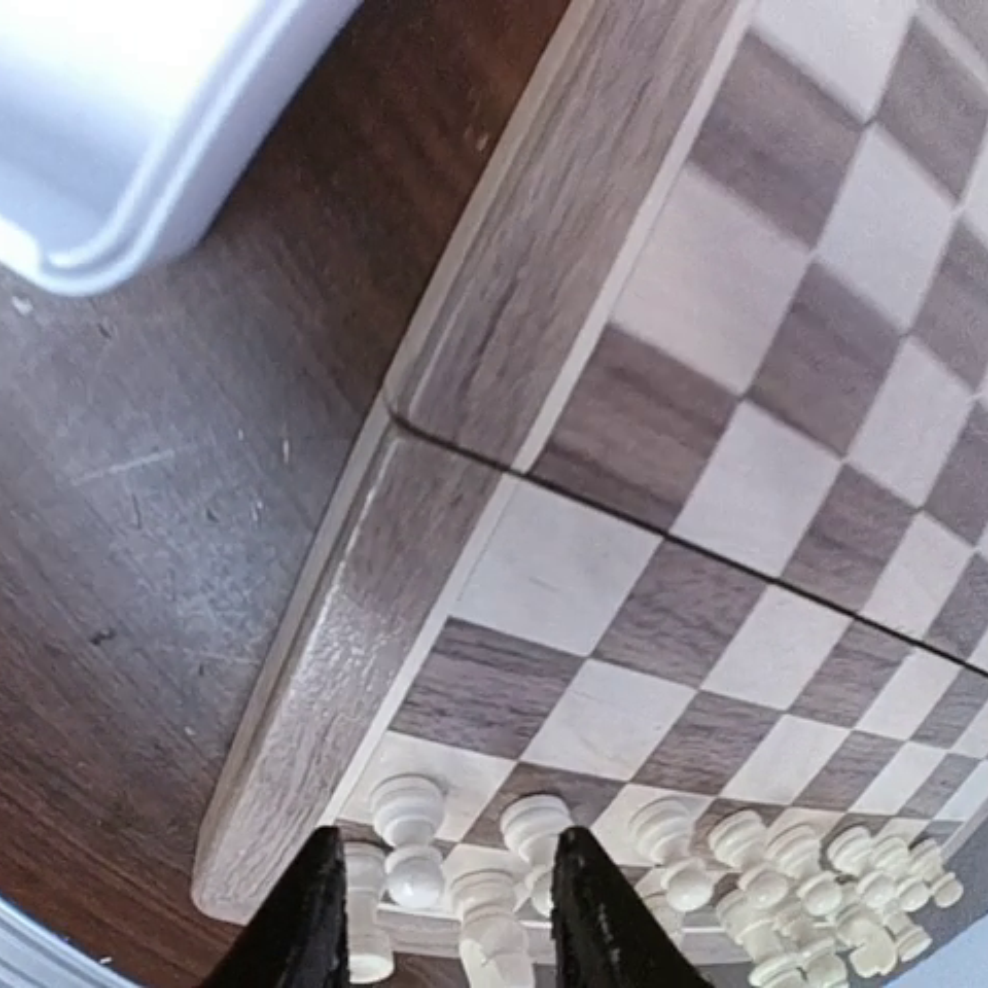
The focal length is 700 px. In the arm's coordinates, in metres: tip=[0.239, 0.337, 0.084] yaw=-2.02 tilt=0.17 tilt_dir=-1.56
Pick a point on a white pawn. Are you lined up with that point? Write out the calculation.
White pawn: pixel (404, 801)
Going straight down, the gripper lands at: (417, 698)
Error right in the picture: about -0.004 m
Error up in the picture: about -0.029 m
Picture right, in the arm's axes = (cos(yaw), sin(yaw)) = (cos(-2.02), sin(-2.02)) = (-0.434, -0.901)
Picture up, in the arm's axes = (-sin(yaw), cos(yaw)) = (0.901, -0.434)
Move = error right * picture right + error up * picture up = -0.004 * (-0.434, -0.901) + (-0.029) * (0.901, -0.434) = (-0.024, 0.016) m
New position = tip + move = (0.239, 0.337) + (-0.024, 0.016) = (0.215, 0.353) m
Length of the move = sqrt((-0.024)^2 + 0.016^2) = 0.029 m
Lined up (within 0.02 m)? 0.029 >= 0.02, so no
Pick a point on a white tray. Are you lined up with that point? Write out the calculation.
White tray: pixel (75, 134)
Going straight down, the gripper lands at: (417, 698)
Error right in the picture: about -0.057 m
Error up in the picture: about 0.109 m
Picture right, in the arm's axes = (cos(yaw), sin(yaw)) = (cos(-2.02), sin(-2.02)) = (-0.434, -0.901)
Picture up, in the arm's axes = (-sin(yaw), cos(yaw)) = (0.901, -0.434)
Move = error right * picture right + error up * picture up = -0.057 * (-0.434, -0.901) + 0.109 * (0.901, -0.434) = (0.123, 0.004) m
New position = tip + move = (0.239, 0.337) + (0.123, 0.004) = (0.362, 0.341) m
Length of the move = sqrt(0.123^2 + 0.004^2) = 0.123 m
Lined up (within 0.02 m)? 0.123 >= 0.02, so no
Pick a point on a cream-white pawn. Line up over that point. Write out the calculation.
Cream-white pawn: pixel (739, 844)
Going straight down, the gripper lands at: (417, 698)
Error right in the picture: about 0.083 m
Error up in the picture: about -0.062 m
Picture right, in the arm's axes = (cos(yaw), sin(yaw)) = (cos(-2.02), sin(-2.02)) = (-0.434, -0.901)
Picture up, in the arm's axes = (-sin(yaw), cos(yaw)) = (0.901, -0.434)
Move = error right * picture right + error up * picture up = 0.083 * (-0.434, -0.901) + (-0.062) * (0.901, -0.434) = (-0.092, -0.048) m
New position = tip + move = (0.239, 0.337) + (-0.092, -0.048) = (0.147, 0.289) m
Length of the move = sqrt((-0.092)^2 + (-0.048)^2) = 0.104 m
Lined up to begin with (within 0.02 m)? 0.104 >= 0.02, so no
